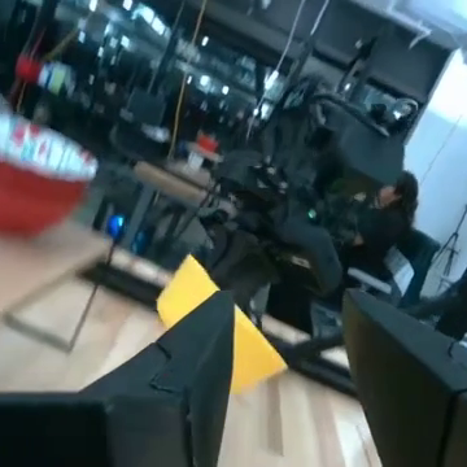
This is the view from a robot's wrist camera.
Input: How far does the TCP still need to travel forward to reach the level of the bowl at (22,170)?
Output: 8.9 inches
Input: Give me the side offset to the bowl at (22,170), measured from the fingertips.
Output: 7.5 inches left
